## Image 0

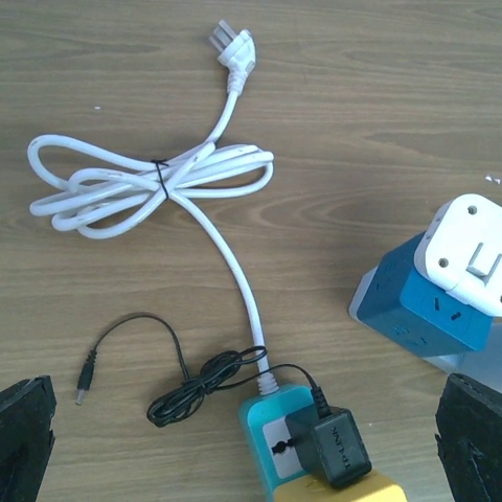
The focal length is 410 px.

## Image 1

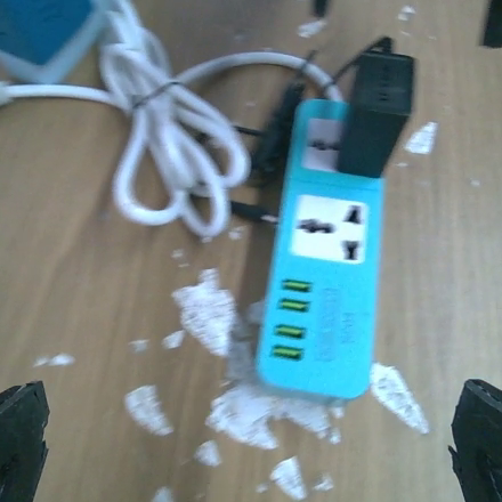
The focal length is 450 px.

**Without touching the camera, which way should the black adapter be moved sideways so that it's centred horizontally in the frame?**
left

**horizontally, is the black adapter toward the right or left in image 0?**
right

